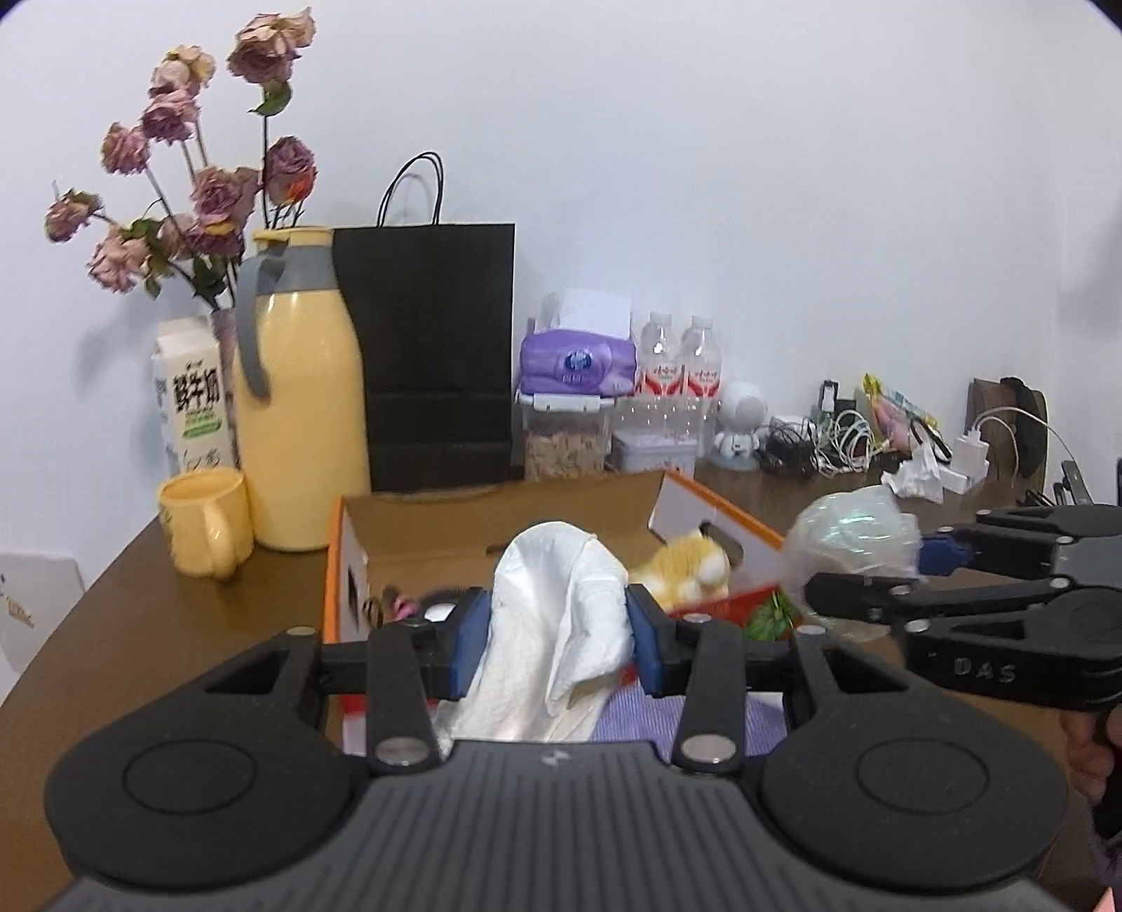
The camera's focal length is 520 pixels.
Q1. right or left: where does the milk carton near (184, 359) have to go to get to the purple pouch?
A1. right

Q2. Would carrying the plush toy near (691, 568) to the white cloth near (559, 647) move it farther from the camera or closer to the camera?
A2. closer

Q3. Which horizontal direction in the frame leads the white cloth near (559, 647) to the milk carton near (184, 359)?
A3. left

Q4. If the plush toy were picked up and set down at the milk carton near (184, 359), which way would it have moved across the image: left or right?
A4. left

Q5. versus the plush toy, is the purple pouch farther or closer in camera depth?
A5. farther

Q6. Using the white cloth near (559, 647) as the baseline, is the milk carton near (184, 359) closer to the camera or farther from it?
A6. farther

Q7. Does the width of the purple pouch exceed 20cm?
A7. no

